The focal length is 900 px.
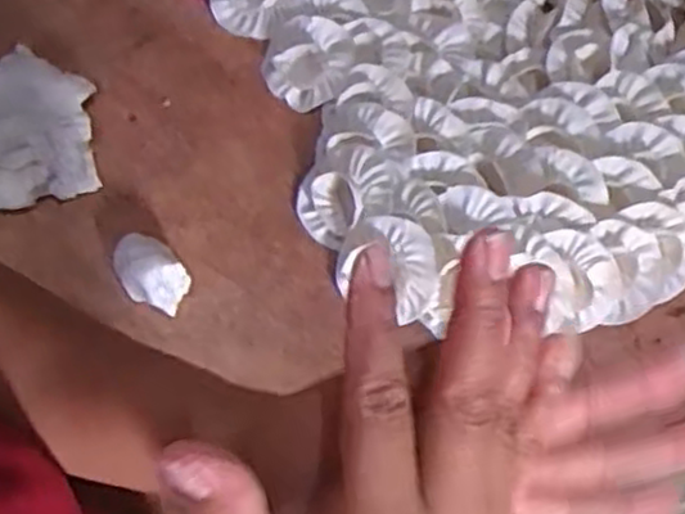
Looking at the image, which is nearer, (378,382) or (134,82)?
(378,382)

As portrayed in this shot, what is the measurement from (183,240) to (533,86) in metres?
0.286

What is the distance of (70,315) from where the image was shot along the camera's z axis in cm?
40.6

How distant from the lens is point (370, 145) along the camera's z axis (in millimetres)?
643

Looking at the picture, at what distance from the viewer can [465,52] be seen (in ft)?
2.258

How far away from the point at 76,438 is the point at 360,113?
0.360 metres

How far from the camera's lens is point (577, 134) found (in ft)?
2.137

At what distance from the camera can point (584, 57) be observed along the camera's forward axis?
68.5 cm

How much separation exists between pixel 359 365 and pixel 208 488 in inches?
2.08

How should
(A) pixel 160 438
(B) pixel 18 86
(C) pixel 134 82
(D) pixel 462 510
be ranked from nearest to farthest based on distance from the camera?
(D) pixel 462 510
(A) pixel 160 438
(B) pixel 18 86
(C) pixel 134 82

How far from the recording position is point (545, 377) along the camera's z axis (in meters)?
0.285

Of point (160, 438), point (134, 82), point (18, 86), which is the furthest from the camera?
point (134, 82)

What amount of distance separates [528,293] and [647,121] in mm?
440

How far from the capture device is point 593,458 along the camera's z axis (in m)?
0.323

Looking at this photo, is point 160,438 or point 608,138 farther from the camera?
point 608,138

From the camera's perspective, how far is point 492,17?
72.4 centimetres

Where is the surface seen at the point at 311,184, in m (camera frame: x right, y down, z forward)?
(-0.022, -0.053, 0.653)

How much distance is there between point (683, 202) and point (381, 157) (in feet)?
0.706

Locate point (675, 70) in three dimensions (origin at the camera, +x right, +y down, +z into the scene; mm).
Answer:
(253, -142, 681)

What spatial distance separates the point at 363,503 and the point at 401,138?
430mm

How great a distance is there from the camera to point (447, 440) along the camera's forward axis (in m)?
0.253

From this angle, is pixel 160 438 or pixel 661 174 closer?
pixel 160 438

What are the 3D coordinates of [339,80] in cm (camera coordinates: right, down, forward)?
(-0.2, -13.3, 67.4)
